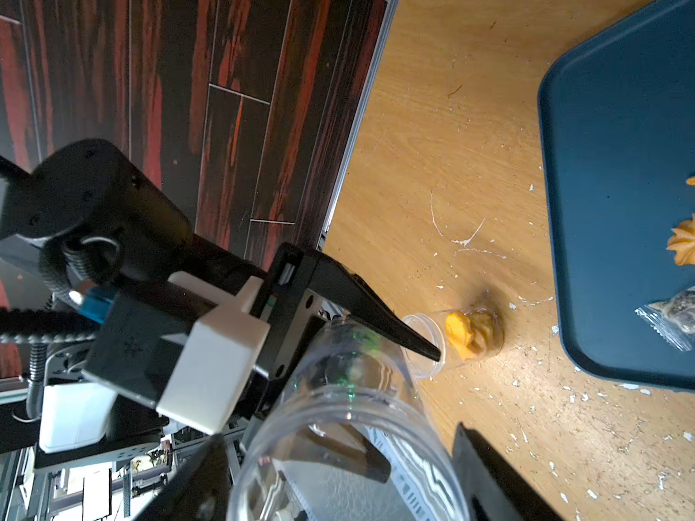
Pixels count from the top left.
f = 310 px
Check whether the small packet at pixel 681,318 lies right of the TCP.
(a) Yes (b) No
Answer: a
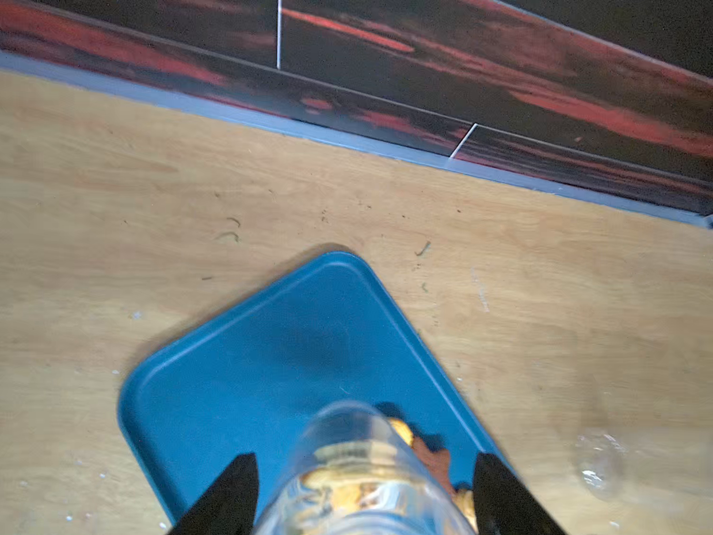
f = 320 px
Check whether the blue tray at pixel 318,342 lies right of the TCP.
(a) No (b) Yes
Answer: a
